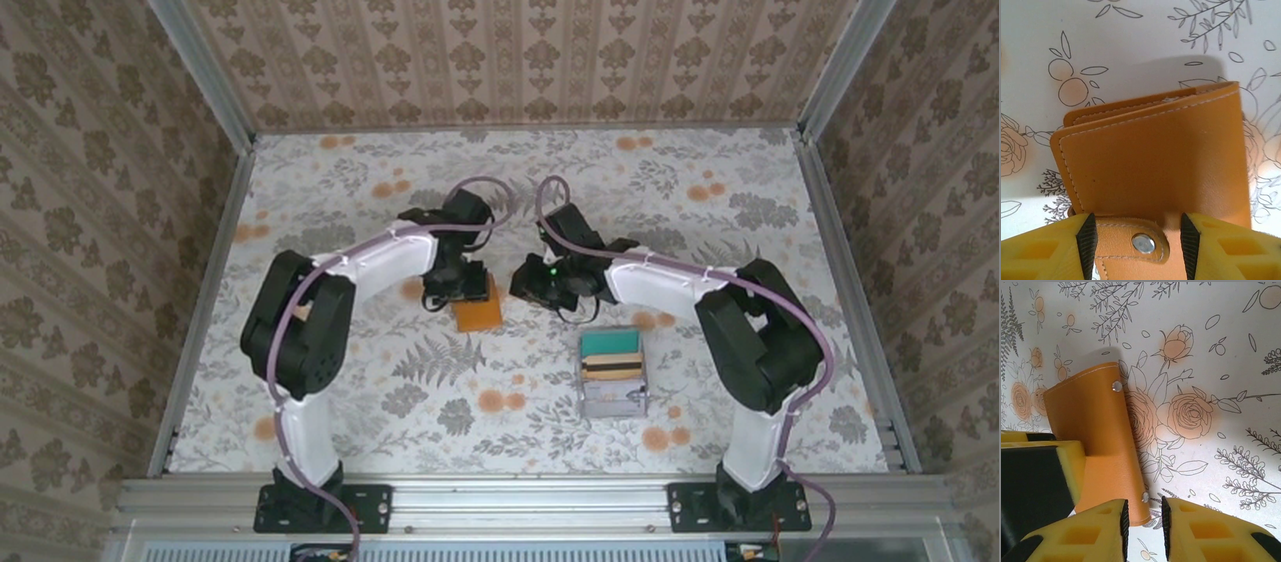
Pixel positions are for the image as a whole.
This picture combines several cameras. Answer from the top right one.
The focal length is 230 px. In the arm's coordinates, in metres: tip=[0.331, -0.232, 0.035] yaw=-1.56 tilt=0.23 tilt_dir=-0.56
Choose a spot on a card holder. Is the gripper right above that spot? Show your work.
Card holder: at (1161, 158)
Going straight down, the gripper lands at: (1138, 223)
Gap right in the image ≈ 0.009 m
Gap up in the image ≈ 0.028 m
Image right, in the arm's axes = (cos(yaw), sin(yaw)) = (cos(-1.56), sin(-1.56)) = (0.011, -1.000)
Image up, in the arm's axes = (-sin(yaw), cos(yaw)) = (1.000, 0.011)
Move = gap right * image right + gap up * image up = 0.009 * (0.011, -1.000) + 0.028 * (1.000, 0.011) = (0.028, -0.009) m
Target = tip + move = (0.331, -0.232) + (0.028, -0.009) = (0.359, -0.241) m
Distance to move = sqrt(0.028^2 + (-0.009)^2) = 0.029 m
Lined up (within 0.02 m)? 0.029 >= 0.02, so no
